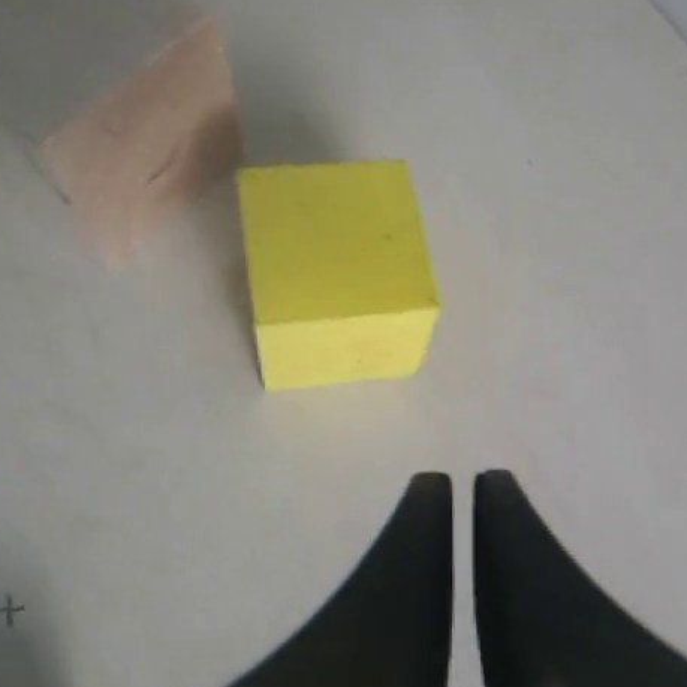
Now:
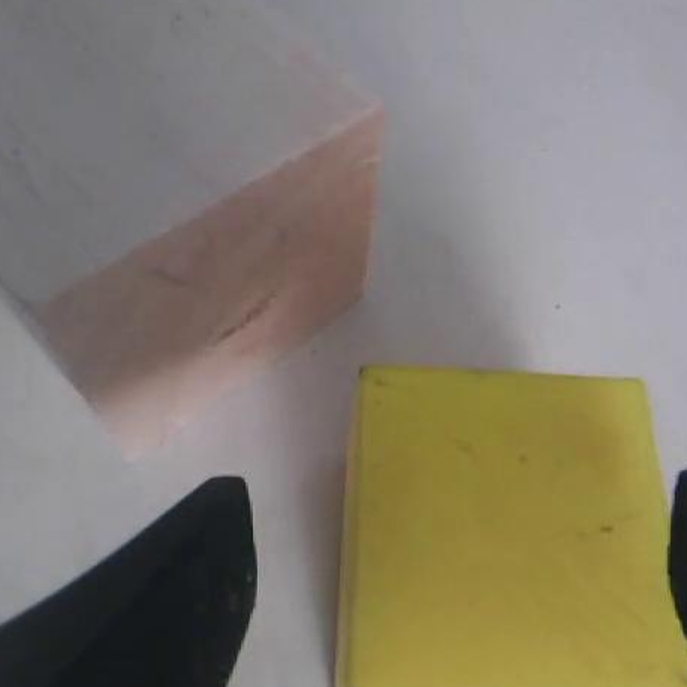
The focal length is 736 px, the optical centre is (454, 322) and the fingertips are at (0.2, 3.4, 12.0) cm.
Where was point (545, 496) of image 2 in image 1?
[349, 222]
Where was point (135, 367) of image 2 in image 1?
[101, 193]
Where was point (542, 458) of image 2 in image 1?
[346, 205]
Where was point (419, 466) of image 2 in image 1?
[275, 211]
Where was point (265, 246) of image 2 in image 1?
[164, 112]
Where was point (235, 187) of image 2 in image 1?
[138, 69]
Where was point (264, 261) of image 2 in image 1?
[166, 122]
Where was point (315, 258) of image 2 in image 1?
[199, 122]
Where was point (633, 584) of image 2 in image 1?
[401, 260]
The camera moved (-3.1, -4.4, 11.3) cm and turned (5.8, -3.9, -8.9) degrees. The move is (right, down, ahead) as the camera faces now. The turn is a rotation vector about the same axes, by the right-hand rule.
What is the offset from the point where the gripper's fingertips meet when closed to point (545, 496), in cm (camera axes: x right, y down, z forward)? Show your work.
Match in image 1: (349, 222)
Lens distortion: small
With the camera's turn undone = (349, 222) rotated by (-5.8, 3.9, 8.9) degrees = (411, 286)
Parallax in y = 286 - 496 = -210 px
Pixels from centre = 286 - 322 = -36 px
Depth = (focal length * move down - pixels from centre * move ahead) / parallax = (736 * (-4.4) - (-36) * 11.3) / (-210) = (-3238.4 - (-406.8)) / (-210) = -2831.6 / (-210) = 13.5 cm
Right of the camera = (x - centre x) * depth / focal length = (545 - 454) * 13.5 / 736 = 1.7 cm
Down from the camera = (y - centre y) * depth / focal length = (496 - 322) * 13.5 / 736 = 3.2 cm
Offset = (right, down, depth) - fingertips = (1.7, 3.2, 13.5) - (0.2, 3.4, 12.0) = (1.5, -0.2, 1.5) cm
Between the fingers? maybe
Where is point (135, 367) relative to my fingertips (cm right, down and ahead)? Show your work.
Match in image 1: (101, 193)
Lens distortion: small
With the camera's turn undone = (101, 193) rotated by (-5.8, 3.9, 8.9) degrees = (183, 224)
Parallax in y = 224 - 367 = -143 px
Pixels from centre = 224 - 322 = -98 px
Depth = (focal length * move down - pixels from centre * move ahead) / parallax = (736 * (-4.4) - (-98) * 11.3) / (-143) = (-3238.4 - (-1107.4)) / (-143) = -2131 / (-143) = 14.9 cm
Right of the camera = (x - centre x) * depth / focal length = (135 - 454) * 14.9 / 736 = -6.5 cm
Down from the camera = (y - centre y) * depth / focal length = (367 - 322) * 14.9 / 736 = 0.9 cm
Offset = (right, down, depth) - fingertips = (-6.5, 0.9, 14.9) - (0.2, 3.4, 12.0) = (-6.7, -2.5, 2.9) cm
Between the fingers? no
